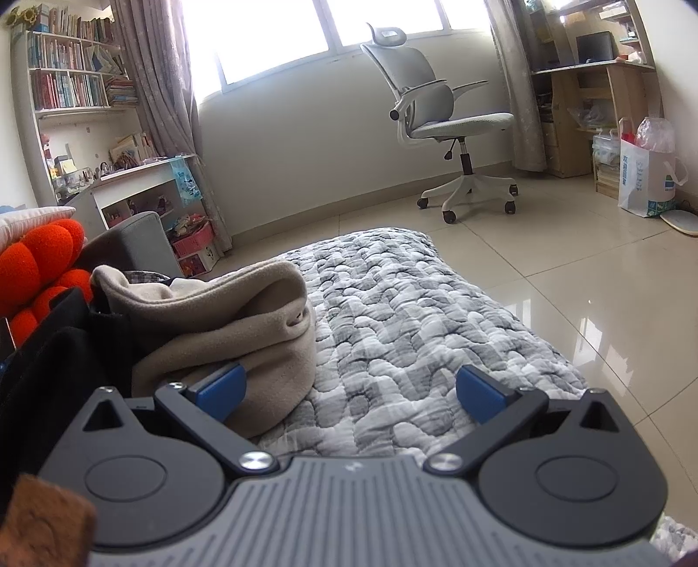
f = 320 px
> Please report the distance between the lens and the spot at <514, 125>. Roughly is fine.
Roughly 6 feet
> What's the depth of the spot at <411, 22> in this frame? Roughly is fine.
Roughly 5 feet
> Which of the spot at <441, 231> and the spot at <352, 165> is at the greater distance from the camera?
The spot at <352, 165>
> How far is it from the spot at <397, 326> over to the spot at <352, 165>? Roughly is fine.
Roughly 7 feet
